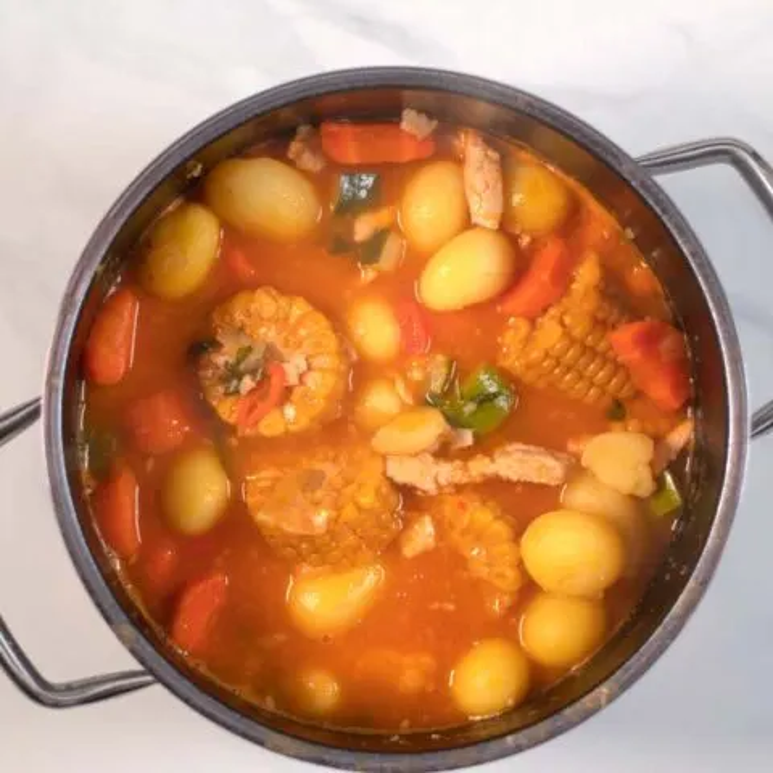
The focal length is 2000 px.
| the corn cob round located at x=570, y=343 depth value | 70.1 cm |
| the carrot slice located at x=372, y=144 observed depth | 71.4 cm |
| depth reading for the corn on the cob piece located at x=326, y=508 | 69.6 cm |
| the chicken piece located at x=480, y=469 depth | 70.2 cm |
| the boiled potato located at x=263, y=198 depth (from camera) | 70.0 cm |
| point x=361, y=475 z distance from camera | 69.9 cm |
